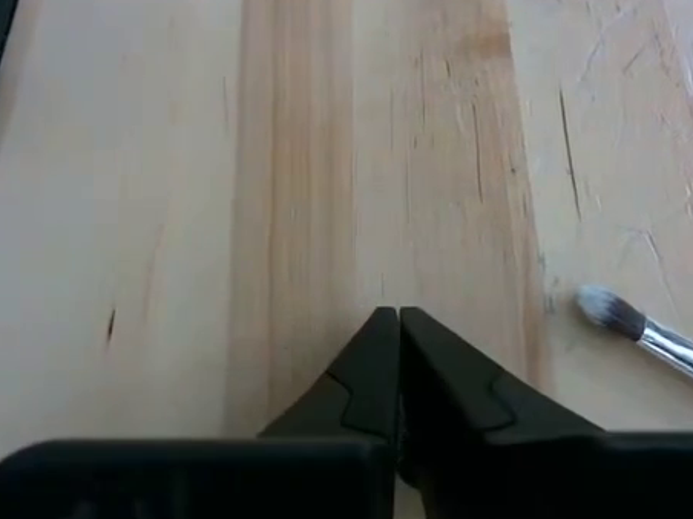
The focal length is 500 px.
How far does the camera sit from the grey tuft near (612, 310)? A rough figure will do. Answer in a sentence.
The grey tuft near (612, 310) sits about 0.10 m away.

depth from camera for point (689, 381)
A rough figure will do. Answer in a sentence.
Point (689, 381) sits about 0.10 m away.

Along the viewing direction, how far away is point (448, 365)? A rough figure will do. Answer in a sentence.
Point (448, 365) sits about 0.08 m away.

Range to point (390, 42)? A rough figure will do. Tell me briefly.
Approximately 0.13 m.

